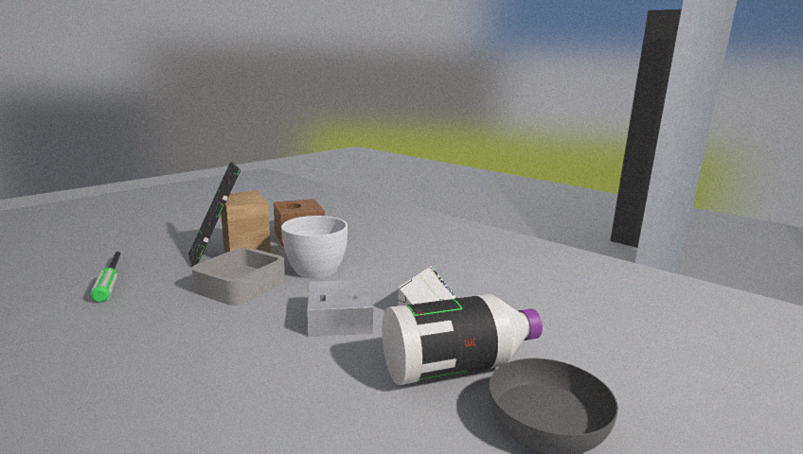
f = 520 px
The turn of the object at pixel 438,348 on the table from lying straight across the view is 19°.
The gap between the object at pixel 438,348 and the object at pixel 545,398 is 12mm.
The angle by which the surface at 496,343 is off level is 79°.
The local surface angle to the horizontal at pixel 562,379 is 69°.
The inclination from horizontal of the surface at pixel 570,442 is 84°.
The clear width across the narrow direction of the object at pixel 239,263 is 67mm.
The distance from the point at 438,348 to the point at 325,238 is 266mm.
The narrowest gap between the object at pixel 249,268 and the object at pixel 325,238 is 8mm.
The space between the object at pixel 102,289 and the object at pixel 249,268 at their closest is 91mm.
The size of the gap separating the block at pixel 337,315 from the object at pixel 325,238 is 66mm.
